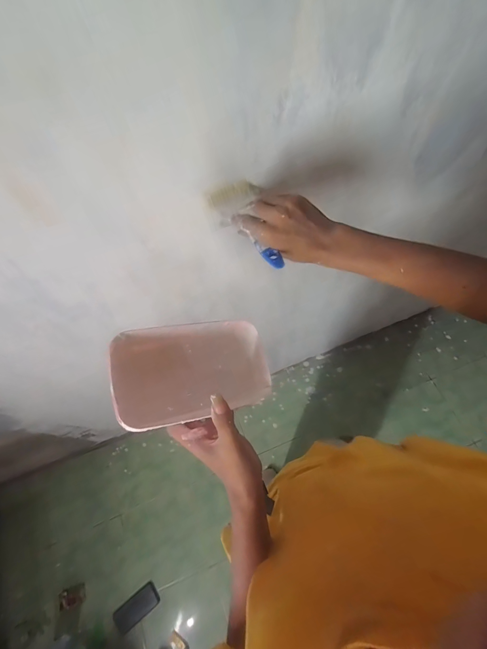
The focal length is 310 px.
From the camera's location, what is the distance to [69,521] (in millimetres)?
1327

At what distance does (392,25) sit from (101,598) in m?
1.829

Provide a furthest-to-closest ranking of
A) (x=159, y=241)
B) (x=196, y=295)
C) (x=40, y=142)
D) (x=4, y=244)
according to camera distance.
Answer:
(x=196, y=295) → (x=159, y=241) → (x=4, y=244) → (x=40, y=142)

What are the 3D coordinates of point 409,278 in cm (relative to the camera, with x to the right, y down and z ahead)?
(20.5, -5.7, 38.7)

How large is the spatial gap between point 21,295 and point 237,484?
44.6 centimetres

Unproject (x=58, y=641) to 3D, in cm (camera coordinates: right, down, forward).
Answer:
(-69.6, 119.6, 118.0)

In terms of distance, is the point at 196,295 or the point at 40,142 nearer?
the point at 40,142

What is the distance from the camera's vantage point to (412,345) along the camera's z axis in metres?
1.568

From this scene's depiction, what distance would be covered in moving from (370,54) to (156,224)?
1.215ft

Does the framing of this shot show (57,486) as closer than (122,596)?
No

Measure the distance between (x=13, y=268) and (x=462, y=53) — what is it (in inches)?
29.06

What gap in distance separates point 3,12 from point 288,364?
55.70 inches

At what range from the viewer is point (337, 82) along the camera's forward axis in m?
0.419

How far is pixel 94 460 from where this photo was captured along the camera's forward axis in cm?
141.7

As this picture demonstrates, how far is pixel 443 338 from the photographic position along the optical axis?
5.188 ft

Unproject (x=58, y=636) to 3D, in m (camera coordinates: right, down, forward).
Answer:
(-0.701, 1.183, 1.188)

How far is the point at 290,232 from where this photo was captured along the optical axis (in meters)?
0.394

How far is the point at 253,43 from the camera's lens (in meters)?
0.340

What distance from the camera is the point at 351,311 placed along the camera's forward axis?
5.139ft

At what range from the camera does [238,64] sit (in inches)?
13.84

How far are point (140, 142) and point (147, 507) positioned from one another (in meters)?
1.403

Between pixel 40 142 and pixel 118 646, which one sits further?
pixel 118 646

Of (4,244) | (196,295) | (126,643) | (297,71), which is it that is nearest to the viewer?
(297,71)
